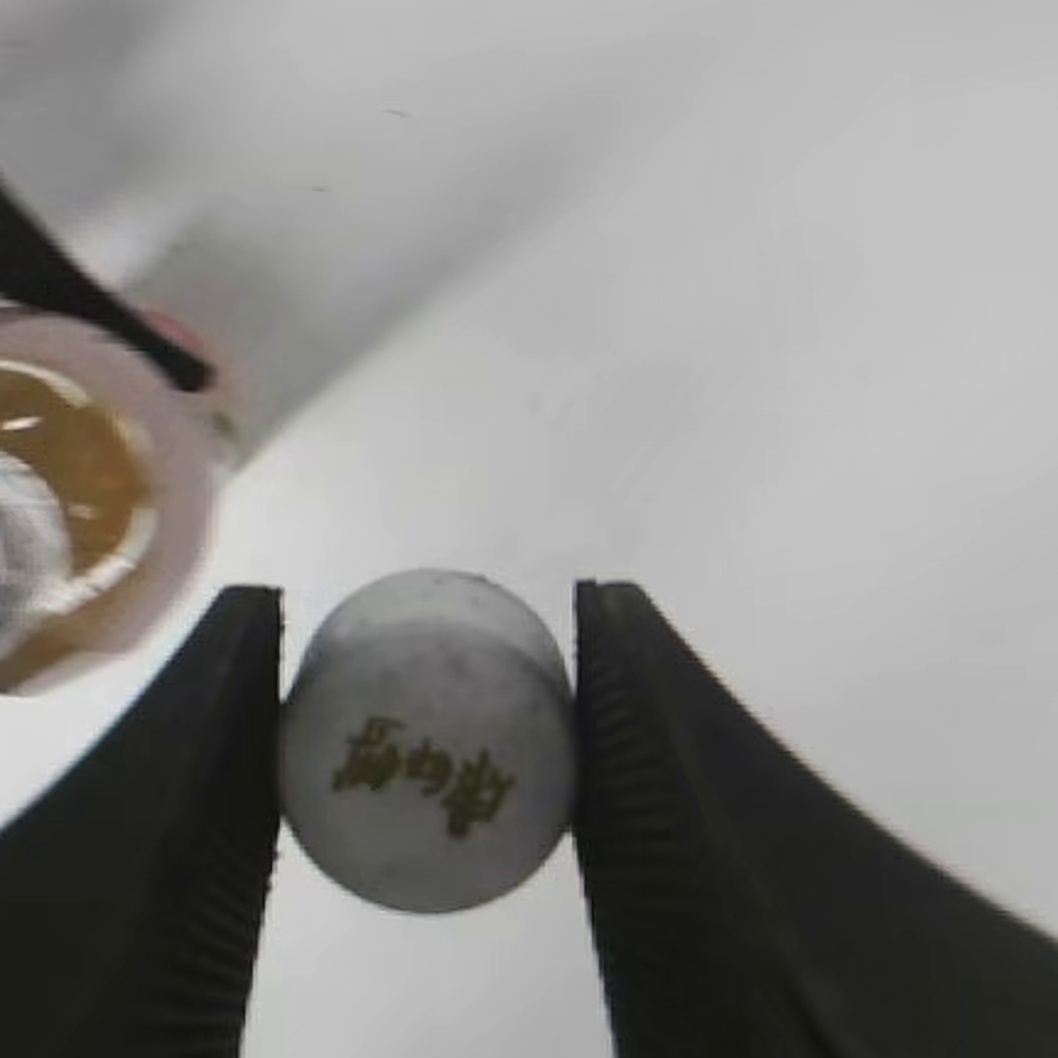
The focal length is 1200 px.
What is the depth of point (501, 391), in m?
0.36
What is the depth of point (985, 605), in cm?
38.6
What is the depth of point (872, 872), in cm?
7.2
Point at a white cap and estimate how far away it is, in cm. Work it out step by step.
Pixel: (428, 742)
Opposite edges: (427, 570), (427, 914)
Size in pixels = 914 - 570 = 344 px
Physical size ~ 3.1 cm
Distance from the camera = focal length * physical size / size in pixels = 1200 * 3.1 / 344 = 10.8 cm
